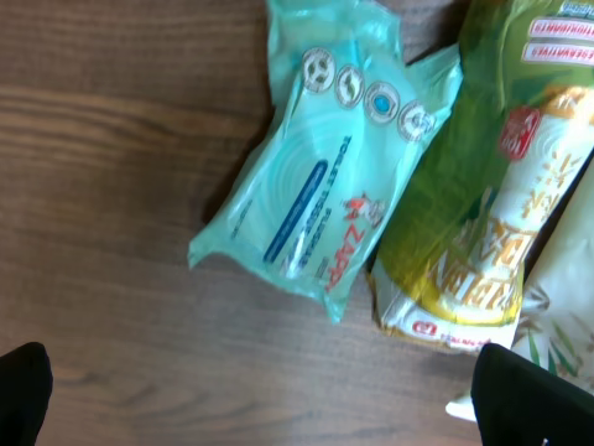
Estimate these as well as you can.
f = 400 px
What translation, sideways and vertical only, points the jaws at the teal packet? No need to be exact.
right 2 cm, up 0 cm
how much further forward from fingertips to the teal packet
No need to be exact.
7 cm
